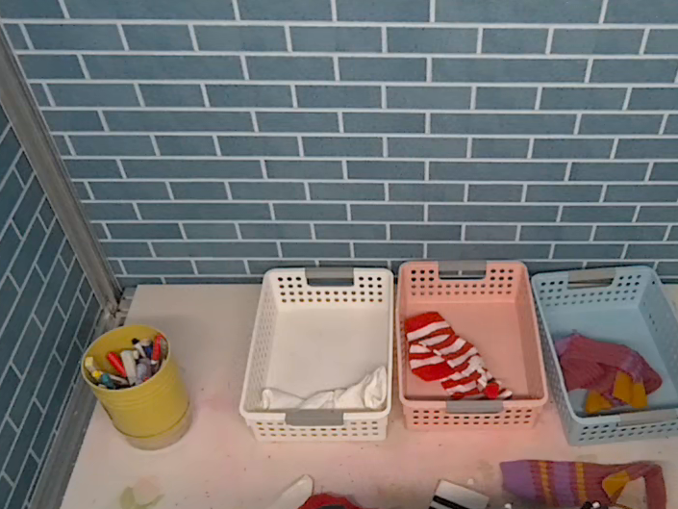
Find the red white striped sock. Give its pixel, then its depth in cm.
(447, 357), 107.2 cm
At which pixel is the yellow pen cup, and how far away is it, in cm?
(129, 369), 96.5 cm
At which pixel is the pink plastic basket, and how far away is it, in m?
(469, 358), 1.074 m
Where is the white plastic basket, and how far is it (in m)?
(315, 364), 1.139 m
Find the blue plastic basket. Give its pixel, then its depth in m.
(624, 369), 1.037 m
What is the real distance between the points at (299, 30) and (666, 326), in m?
0.690
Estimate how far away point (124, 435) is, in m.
1.000
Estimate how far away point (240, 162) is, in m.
1.069
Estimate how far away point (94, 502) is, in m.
0.983
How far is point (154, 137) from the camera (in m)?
1.034
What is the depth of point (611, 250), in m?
1.201
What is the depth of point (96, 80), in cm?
96.6
